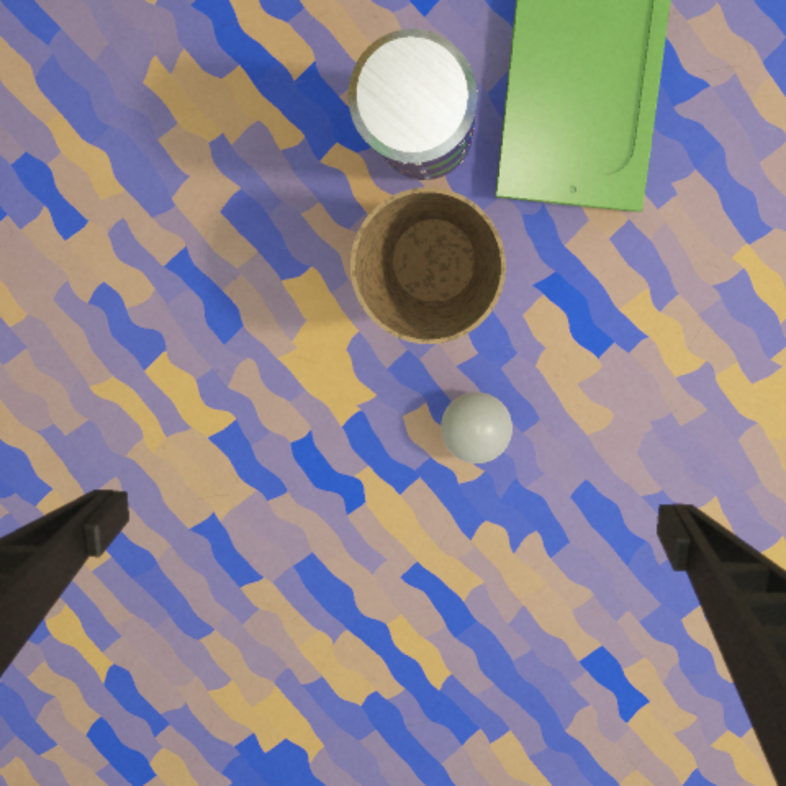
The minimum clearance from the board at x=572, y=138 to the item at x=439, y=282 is 0.02 m.
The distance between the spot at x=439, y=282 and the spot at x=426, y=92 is 0.15 m.
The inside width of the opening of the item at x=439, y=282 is 0.07 m.
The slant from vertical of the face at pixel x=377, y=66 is 89°.
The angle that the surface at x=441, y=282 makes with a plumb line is 90°.
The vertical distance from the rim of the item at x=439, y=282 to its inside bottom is 0.09 m.
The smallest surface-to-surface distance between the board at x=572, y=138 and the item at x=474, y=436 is 0.11 m.
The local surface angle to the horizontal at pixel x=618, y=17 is 0°.
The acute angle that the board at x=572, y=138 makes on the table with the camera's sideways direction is 85°.
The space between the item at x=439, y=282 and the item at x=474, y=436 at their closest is 0.05 m.
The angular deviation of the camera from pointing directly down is 11°.
